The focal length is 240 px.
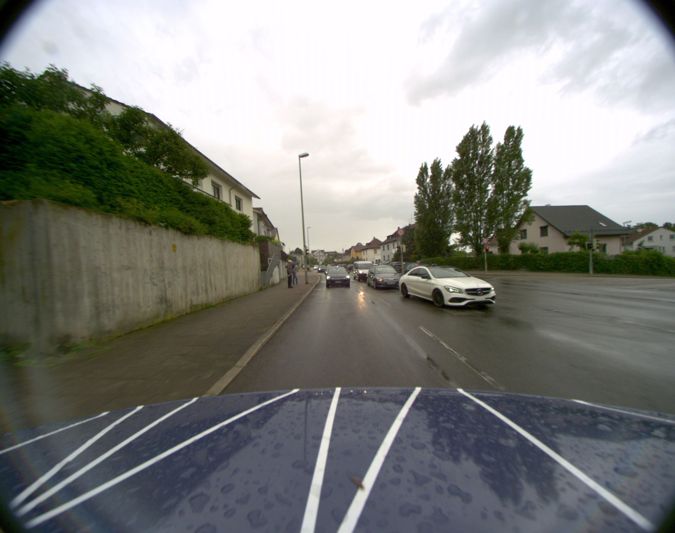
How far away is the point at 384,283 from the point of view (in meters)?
13.8

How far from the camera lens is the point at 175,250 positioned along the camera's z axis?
282 inches

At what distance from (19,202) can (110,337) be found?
279cm

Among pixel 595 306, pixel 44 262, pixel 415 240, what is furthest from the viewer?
pixel 415 240

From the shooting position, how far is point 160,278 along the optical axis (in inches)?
254

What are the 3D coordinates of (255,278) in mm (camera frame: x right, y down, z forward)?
(-4908, 520, 13878)

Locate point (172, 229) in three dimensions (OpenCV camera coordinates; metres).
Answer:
(-4.94, -1.16, 7.03)

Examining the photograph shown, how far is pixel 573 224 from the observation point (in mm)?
30503

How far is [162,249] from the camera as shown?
6.59 m

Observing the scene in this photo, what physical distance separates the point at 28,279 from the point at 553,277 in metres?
26.3

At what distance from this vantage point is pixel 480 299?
23.8 feet

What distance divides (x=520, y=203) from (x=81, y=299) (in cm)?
3044

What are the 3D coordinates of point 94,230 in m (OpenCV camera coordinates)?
(-4.94, -0.78, 4.79)

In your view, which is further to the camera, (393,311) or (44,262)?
(393,311)

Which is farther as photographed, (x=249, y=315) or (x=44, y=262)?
(x=249, y=315)

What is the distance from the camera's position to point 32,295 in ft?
13.0

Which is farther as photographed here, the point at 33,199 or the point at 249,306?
the point at 249,306

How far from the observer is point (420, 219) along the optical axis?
33.9 meters

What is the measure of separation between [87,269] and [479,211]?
3012 cm

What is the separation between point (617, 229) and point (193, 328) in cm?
4638

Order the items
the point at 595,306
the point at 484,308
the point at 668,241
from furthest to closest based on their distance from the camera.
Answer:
the point at 668,241 > the point at 595,306 > the point at 484,308

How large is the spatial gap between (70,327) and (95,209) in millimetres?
2407

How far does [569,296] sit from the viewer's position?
32.9ft
